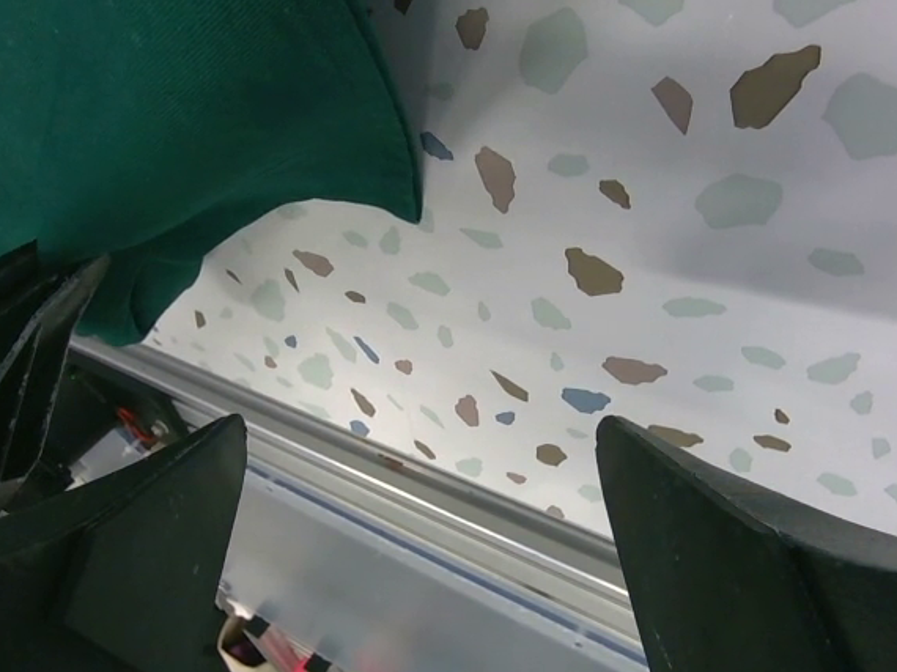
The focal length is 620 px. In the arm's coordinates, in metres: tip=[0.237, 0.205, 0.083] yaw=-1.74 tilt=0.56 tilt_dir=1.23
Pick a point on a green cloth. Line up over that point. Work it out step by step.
Green cloth: pixel (125, 114)
Going straight down, the gripper lands at: (550, 266)
Error right in the image ~ -0.093 m
Error up in the image ~ 0.053 m
Image right, in the arm's axes = (cos(yaw), sin(yaw)) = (cos(-1.74), sin(-1.74)) = (-0.168, -0.986)
Image up, in the arm's axes = (-sin(yaw), cos(yaw)) = (0.986, -0.168)
Move = error right * image right + error up * image up = -0.093 * (-0.168, -0.986) + 0.053 * (0.986, -0.168) = (0.068, 0.083) m
Goal = tip + move = (0.237, 0.205) + (0.068, 0.083) = (0.305, 0.288) m
Length of the move = sqrt(0.068**2 + 0.083**2) = 0.107 m
Already lined up (within 0.02 m)? 0.107 >= 0.02, so no
